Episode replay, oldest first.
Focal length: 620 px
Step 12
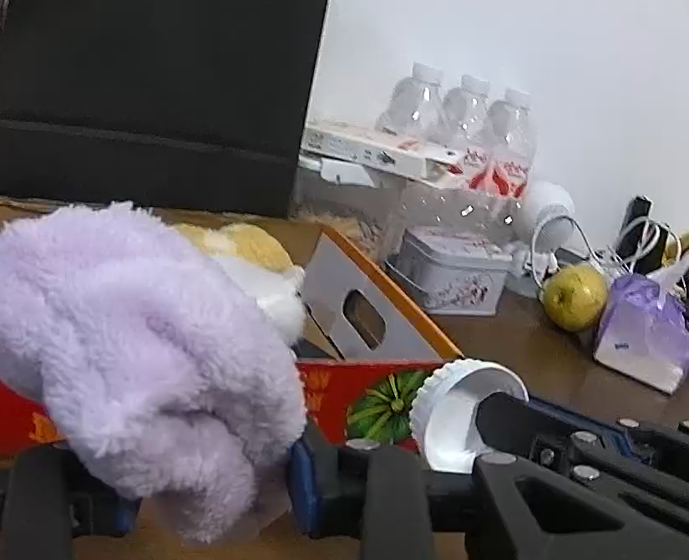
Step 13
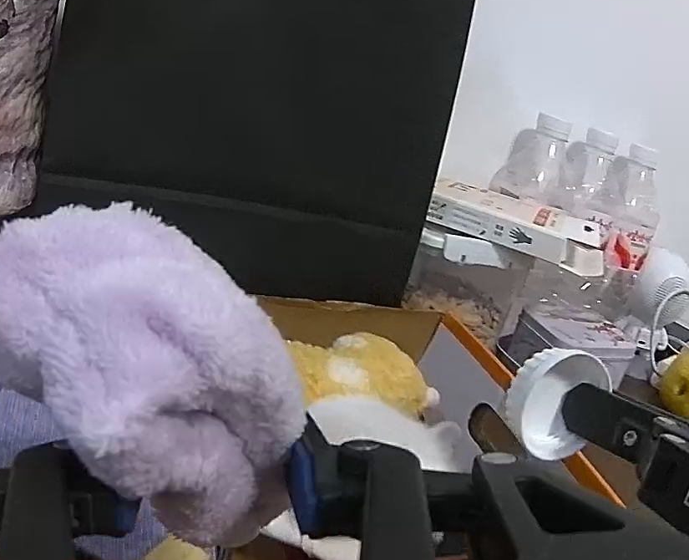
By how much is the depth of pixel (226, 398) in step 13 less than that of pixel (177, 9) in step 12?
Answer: 13.2 inches
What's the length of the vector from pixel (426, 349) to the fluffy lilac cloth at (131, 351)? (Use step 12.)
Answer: 12.2 inches
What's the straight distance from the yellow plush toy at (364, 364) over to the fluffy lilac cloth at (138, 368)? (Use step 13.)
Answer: 8.2 inches
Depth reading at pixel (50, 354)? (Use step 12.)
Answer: 3.5 inches
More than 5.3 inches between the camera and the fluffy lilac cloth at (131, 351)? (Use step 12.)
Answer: no
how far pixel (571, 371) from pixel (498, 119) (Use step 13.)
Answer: 14.7 inches
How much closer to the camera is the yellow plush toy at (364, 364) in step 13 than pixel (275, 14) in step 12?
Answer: 6.3 inches
